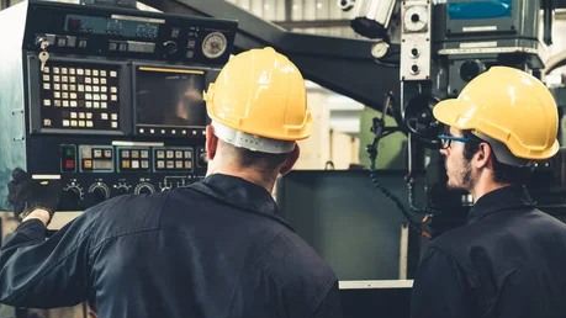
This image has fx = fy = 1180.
the yellow hard hat @ (x=506, y=112) distance to camera (meters): 2.65
the black glove @ (x=32, y=194) measured width (meters): 0.12
longest side of the yellow hard hat @ (x=506, y=112) (meters): 0.28
range the coverall collar @ (x=241, y=195) to the black glove @ (x=32, y=194) (meters): 0.63
